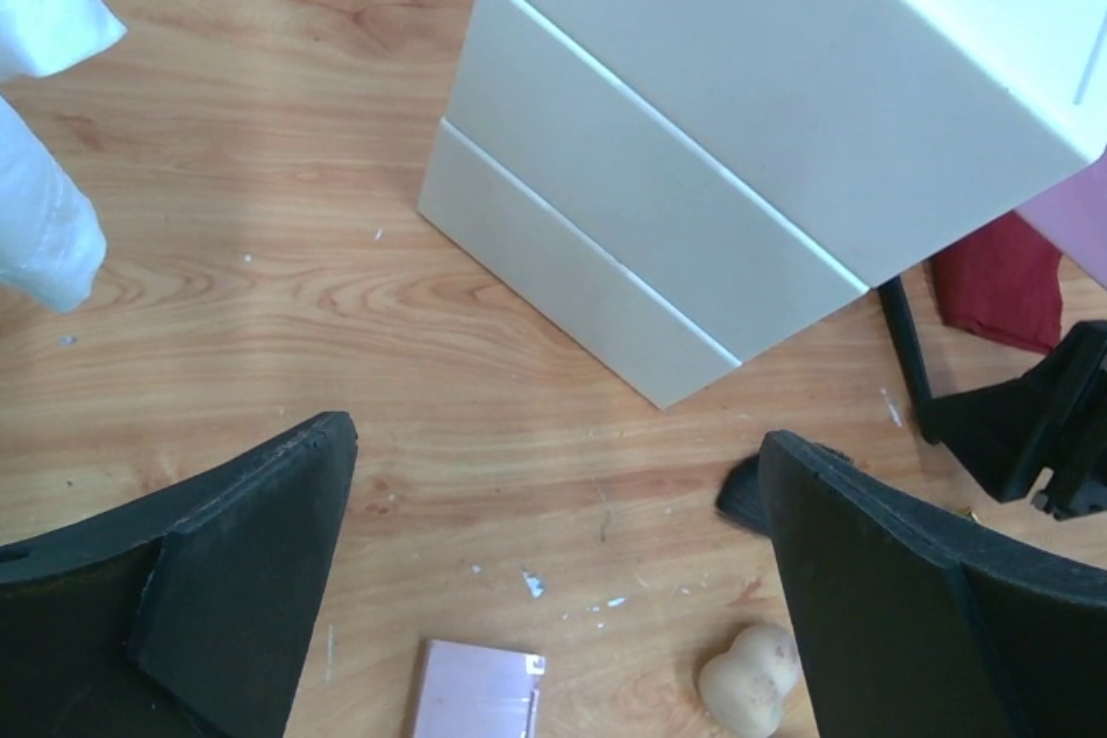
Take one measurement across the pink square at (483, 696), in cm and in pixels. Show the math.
Real span ≈ 5.3 cm
Edge pixels: (417, 687), (539, 704)
Span in the image = √((539 − 417)² + (704 − 687)²) = 123 px
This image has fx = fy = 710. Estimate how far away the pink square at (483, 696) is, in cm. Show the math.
Distance from the camera = focal length × real span / span in the image = 710 × 5.3 / 123 = 30.6 cm
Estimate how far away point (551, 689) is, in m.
0.318
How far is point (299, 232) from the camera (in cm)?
35.2
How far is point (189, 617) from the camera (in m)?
0.084
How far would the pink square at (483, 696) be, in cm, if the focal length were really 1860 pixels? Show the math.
Distance from the camera = focal length × real span / span in the image = 1860 × 5.3 / 123 = 80.1 cm
